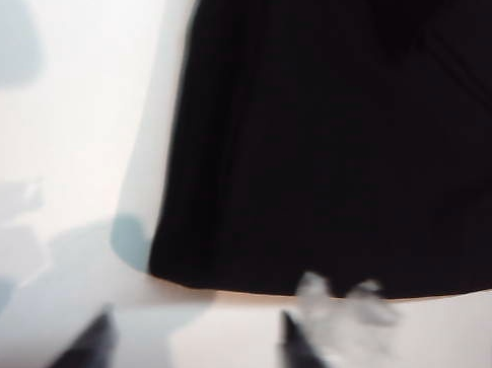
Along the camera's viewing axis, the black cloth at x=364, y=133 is 22.7 centimetres out.
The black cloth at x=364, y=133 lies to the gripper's right.
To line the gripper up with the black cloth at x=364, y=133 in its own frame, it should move 6.9 centimetres to the right and 2.6 centimetres down.
